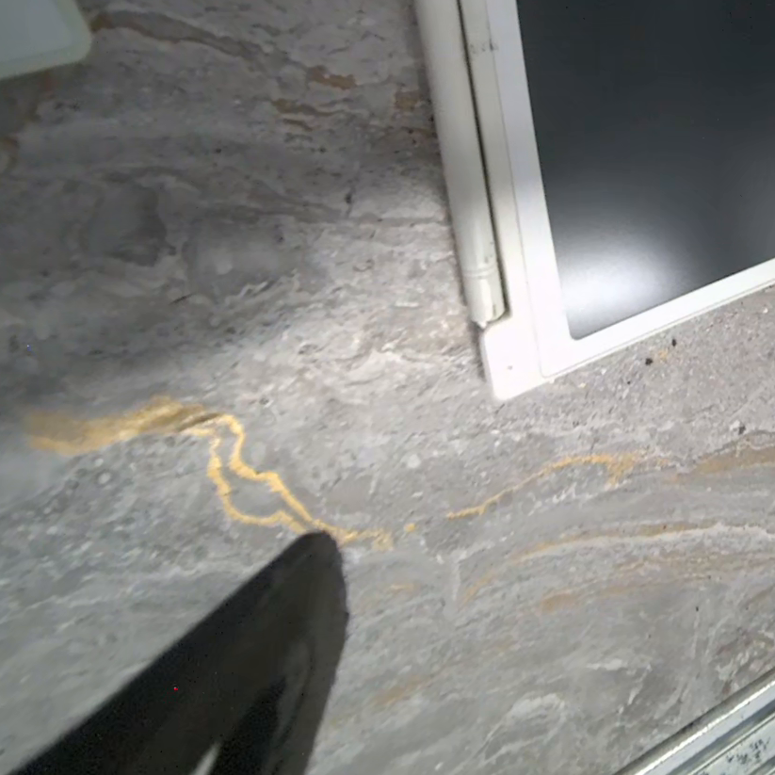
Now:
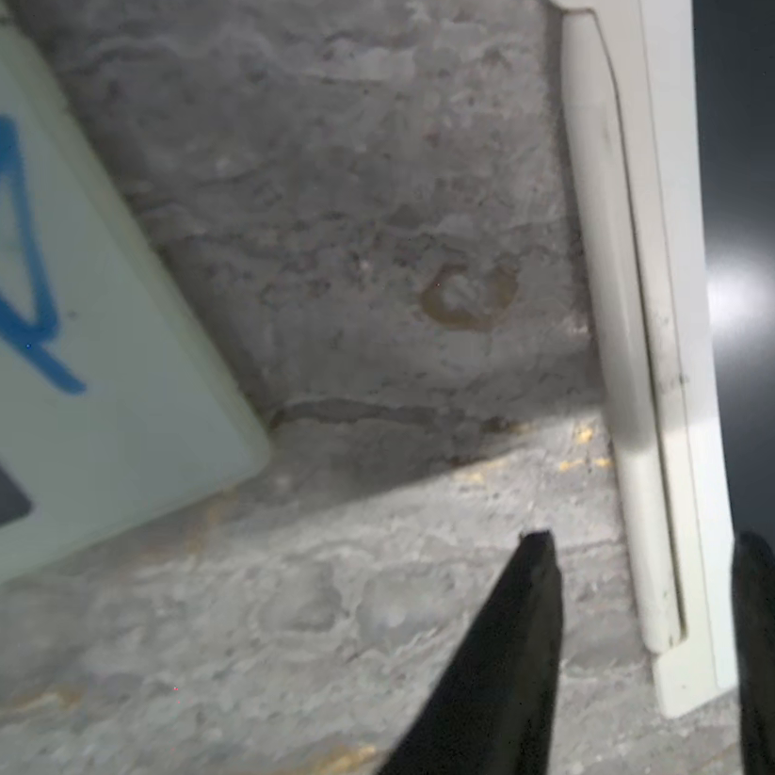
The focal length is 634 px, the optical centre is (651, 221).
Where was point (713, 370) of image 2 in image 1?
[523, 56]
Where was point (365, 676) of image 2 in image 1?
[193, 323]
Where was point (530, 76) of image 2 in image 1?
out of view
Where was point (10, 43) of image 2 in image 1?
out of view
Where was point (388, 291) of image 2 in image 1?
out of view
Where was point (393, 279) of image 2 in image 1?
out of view
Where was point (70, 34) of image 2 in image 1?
out of view
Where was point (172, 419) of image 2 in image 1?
out of view
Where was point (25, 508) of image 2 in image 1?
out of view
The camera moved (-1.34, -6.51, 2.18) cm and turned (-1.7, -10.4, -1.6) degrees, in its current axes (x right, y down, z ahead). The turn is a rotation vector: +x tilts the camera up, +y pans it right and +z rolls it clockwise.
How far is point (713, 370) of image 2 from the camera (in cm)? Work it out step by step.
Same point in image 1: (523, 56)
Lens distortion: small, but non-square pixels can throw off triangulation
Depth by eye ≈ 12.0 cm
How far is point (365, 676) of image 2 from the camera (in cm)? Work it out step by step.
Same point in image 1: (193, 323)
Lens distortion: small, but non-square pixels can throw off triangulation
Depth by eye ≈ 11.5 cm
